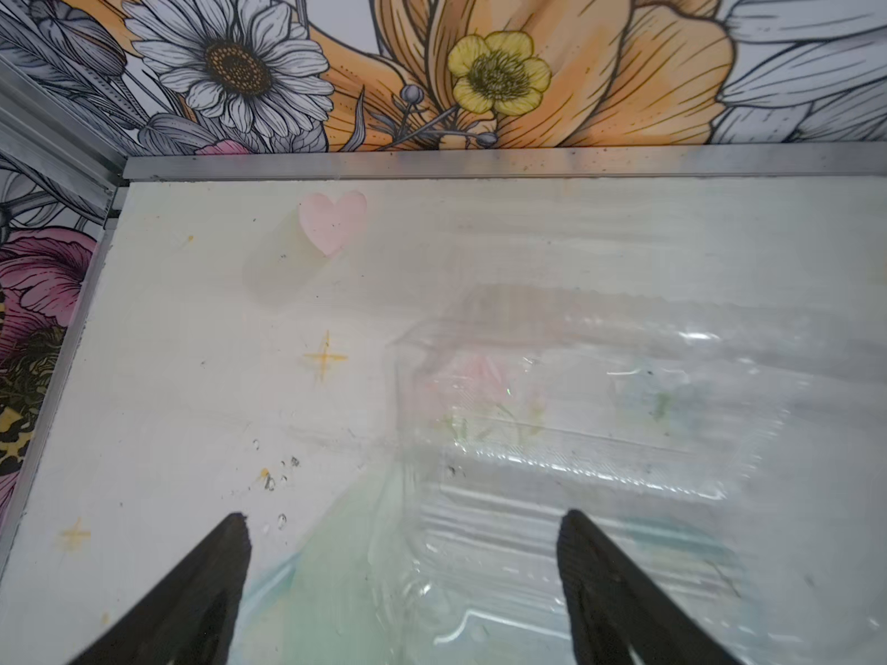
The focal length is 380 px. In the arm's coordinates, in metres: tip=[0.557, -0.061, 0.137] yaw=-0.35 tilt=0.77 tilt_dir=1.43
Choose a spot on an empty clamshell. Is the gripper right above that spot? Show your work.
Empty clamshell: at (579, 451)
Going straight down, the gripper lands at: (454, 482)
Offset right in the image ≈ 0.069 m
Offset up in the image ≈ 0.016 m
Image right, in the arm's axes = (cos(yaw), sin(yaw)) = (cos(-0.35), sin(-0.35)) = (0.939, -0.343)
Image up, in the arm's axes = (-sin(yaw), cos(yaw)) = (0.343, 0.939)
Move = offset right * image right + offset up * image up = 0.069 * (0.939, -0.343) + 0.016 * (0.343, 0.939) = (0.070, -0.009) m
Target = tip + move = (0.557, -0.061) + (0.070, -0.009) = (0.627, -0.070) m
Distance to move = sqrt(0.070^2 + (-0.009)^2) = 0.071 m
Lined up (within 0.02 m)? 0.071 >= 0.02, so no
